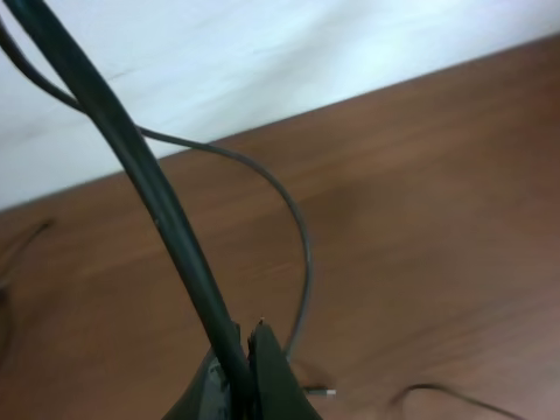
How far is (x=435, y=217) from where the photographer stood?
0.553 metres

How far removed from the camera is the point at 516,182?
0.583 meters

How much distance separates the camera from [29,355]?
17.64 inches

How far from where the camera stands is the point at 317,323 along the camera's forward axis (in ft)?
1.572

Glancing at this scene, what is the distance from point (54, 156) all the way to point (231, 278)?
297mm

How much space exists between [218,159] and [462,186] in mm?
369

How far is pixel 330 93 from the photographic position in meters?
0.625

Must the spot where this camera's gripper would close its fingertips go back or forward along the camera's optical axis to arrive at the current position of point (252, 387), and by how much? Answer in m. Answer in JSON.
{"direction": "back", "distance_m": 0.029}

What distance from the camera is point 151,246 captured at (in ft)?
1.705

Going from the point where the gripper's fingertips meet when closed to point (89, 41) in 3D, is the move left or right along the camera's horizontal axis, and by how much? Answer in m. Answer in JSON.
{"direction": "left", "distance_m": 0.196}

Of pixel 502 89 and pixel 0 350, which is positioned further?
pixel 502 89

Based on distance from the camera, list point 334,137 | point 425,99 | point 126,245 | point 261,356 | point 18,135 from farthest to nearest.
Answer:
point 425,99, point 334,137, point 126,245, point 18,135, point 261,356

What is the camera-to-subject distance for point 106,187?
0.562m

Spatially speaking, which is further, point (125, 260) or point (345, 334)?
point (125, 260)

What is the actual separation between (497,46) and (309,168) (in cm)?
42.5

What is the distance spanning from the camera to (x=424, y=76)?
68.2 cm

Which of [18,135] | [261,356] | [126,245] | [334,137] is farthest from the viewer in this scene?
[334,137]

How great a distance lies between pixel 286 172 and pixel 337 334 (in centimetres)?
24.6

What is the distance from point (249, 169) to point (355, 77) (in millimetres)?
227

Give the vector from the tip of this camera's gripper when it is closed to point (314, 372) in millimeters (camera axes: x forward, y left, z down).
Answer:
(357, -48, 159)

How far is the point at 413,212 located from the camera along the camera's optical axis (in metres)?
0.556

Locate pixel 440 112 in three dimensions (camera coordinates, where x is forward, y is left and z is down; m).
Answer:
(0.644, -0.264, -0.161)

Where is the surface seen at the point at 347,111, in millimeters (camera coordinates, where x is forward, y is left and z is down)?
(642, -111, -165)

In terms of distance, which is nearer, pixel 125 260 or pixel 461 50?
pixel 125 260

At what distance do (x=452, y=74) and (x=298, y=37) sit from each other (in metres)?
0.336

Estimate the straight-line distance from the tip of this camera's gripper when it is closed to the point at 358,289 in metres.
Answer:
0.426

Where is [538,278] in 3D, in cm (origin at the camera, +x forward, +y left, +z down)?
(51.6, -33.7, 8.9)
